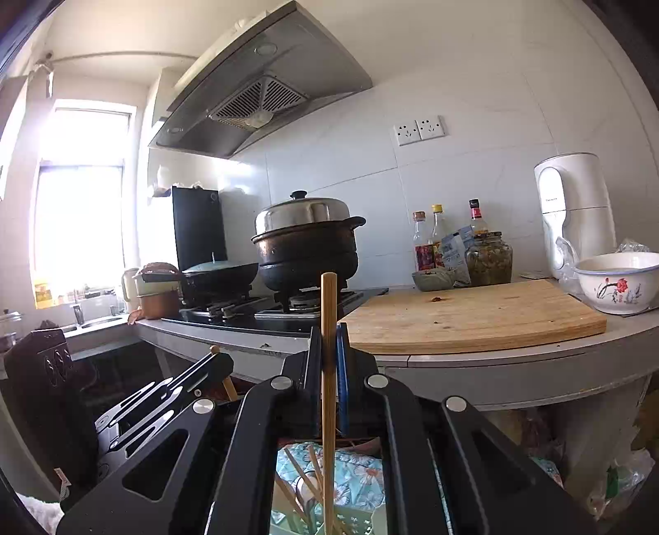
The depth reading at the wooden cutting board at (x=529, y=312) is 11 inches.
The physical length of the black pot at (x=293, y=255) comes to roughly 10 inches.
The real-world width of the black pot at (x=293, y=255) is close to 6 inches.
